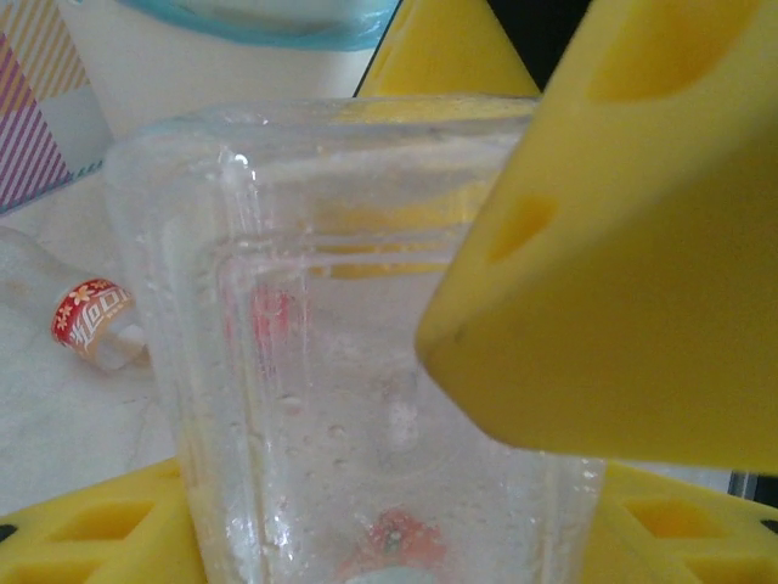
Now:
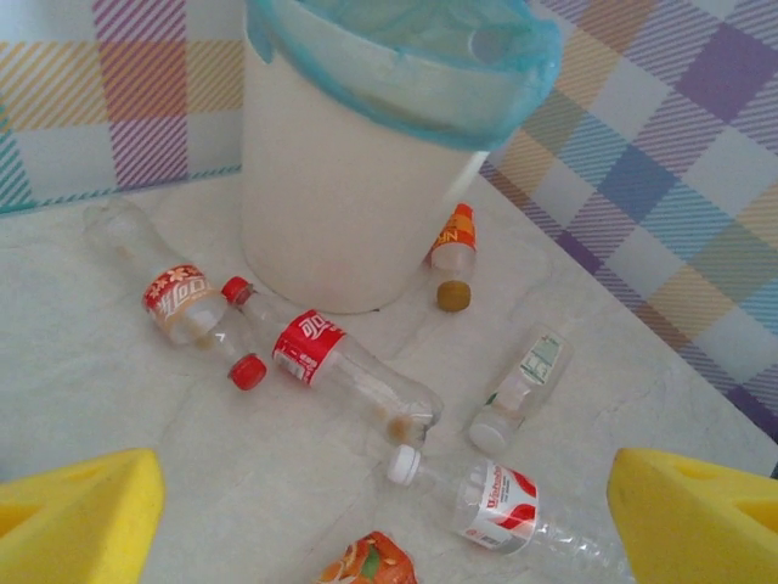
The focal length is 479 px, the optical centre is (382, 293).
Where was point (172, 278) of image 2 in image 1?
[76, 300]
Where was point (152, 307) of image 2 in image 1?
[65, 339]
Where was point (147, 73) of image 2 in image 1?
out of view
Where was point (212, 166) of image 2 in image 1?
[95, 156]
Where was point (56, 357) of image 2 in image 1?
out of view
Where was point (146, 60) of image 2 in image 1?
out of view
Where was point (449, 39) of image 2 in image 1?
out of view
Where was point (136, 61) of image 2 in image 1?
out of view
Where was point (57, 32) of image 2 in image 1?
out of view
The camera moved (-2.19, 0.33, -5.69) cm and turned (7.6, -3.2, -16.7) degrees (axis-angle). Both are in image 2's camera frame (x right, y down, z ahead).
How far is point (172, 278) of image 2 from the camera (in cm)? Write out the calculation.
Match in image 1: (76, 300)
Lens distortion: small
Without the rotation = (76, 300) rotated by (-7.6, 3.2, 16.7) degrees = (114, 280)
Parallax in x = 114 - 172 = -58 px
Pixels from centre = 114 - 382 = -268 px
Depth = (focal length * move right - pixels from centre * move ahead) / parallax = (479 * (-2.19) - (-268) * (-5.69)) / (-58) = (-1049.01 - 1524.92) / (-58) = -2573.93 / (-58) = 44.4 cm
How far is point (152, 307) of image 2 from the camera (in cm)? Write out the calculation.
Match in image 1: (65, 339)
Lens distortion: small
Without the rotation = (65, 339) rotated by (-7.6, 3.2, 16.7) degrees = (90, 313)
Parallax in x = 90 - 152 = -62 px
Pixels from centre = 90 - 382 = -292 px
Depth = (focal length * move right - pixels from centre * move ahead) / parallax = (479 * (-2.19) - (-292) * (-5.69)) / (-62) = (-1049.01 - 1661.48) / (-62) = -2710.49 / (-62) = 43.7 cm
